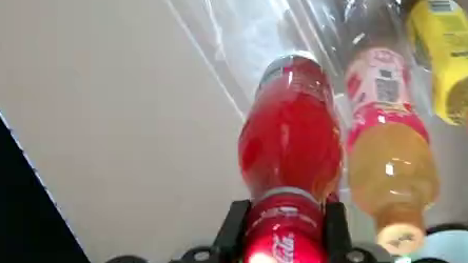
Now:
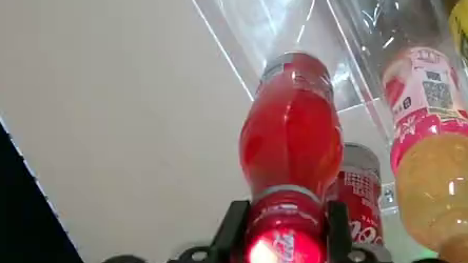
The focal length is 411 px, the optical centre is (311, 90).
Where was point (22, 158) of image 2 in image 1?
[22, 151]
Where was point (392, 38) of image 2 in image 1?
[358, 38]
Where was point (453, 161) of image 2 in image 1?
[392, 145]
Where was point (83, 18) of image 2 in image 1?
[77, 22]
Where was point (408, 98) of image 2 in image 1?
[363, 93]
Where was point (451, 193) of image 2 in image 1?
[390, 172]
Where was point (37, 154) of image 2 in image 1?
[36, 147]
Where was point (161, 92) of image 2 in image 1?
[151, 88]
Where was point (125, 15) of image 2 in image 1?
[116, 19]
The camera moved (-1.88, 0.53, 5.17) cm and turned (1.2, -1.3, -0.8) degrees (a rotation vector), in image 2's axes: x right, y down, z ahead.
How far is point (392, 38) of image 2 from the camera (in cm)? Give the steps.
Match in image 1: (358, 38)
Lens distortion: small
Without the rotation = (358, 38) rotated by (-1.2, 1.3, 0.8) degrees = (368, 47)
Shift in x = 368 − 392 = -24 px
Pixels from centre = 368 − 311 = 57 px
Depth = (focal length × move right − pixels from centre × move ahead) ÷ shift = (411 × (-1.88) − 57 × 5.17) ÷ (-24) = (-772.68 − 294.69) ÷ (-24) = -1067.37 ÷ (-24) = 44.5 cm
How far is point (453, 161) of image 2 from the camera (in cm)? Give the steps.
Match in image 1: (392, 145)
Lens distortion: small
Without the rotation = (392, 145) rotated by (-1.2, 1.3, 0.8) degrees = (401, 155)
Shift in x = 401 − 453 = -52 px
Pixels from centre = 401 − 311 = 90 px
Depth = (focal length × move right − pixels from centre × move ahead) ÷ shift = (411 × (-1.88) − 90 × 5.17) ÷ (-52) = (-772.68 − 465.3) ÷ (-52) = -1237.98 ÷ (-52) = 23.8 cm
